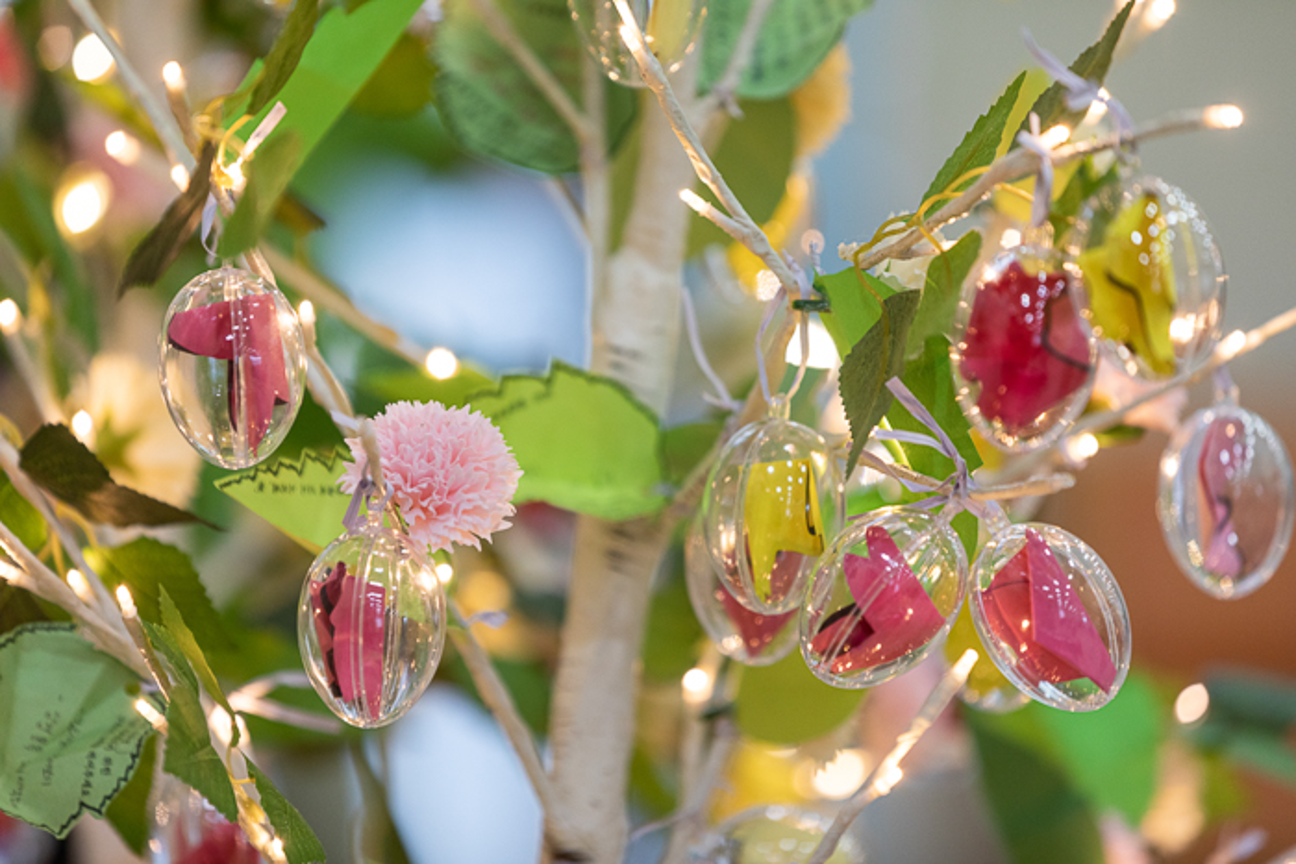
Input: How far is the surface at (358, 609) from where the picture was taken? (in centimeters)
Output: 43.4
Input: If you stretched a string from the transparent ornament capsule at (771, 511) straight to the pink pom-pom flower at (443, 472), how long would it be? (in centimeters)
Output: 10.0
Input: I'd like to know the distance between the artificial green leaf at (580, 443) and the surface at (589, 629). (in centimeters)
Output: 8.5
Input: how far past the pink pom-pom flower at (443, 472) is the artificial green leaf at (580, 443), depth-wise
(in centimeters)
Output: 10.6
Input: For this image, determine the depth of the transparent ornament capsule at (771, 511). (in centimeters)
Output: 46.8
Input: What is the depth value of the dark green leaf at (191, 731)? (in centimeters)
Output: 46.2
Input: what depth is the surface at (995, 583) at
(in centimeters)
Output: 43.6
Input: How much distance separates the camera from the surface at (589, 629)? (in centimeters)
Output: 59.7
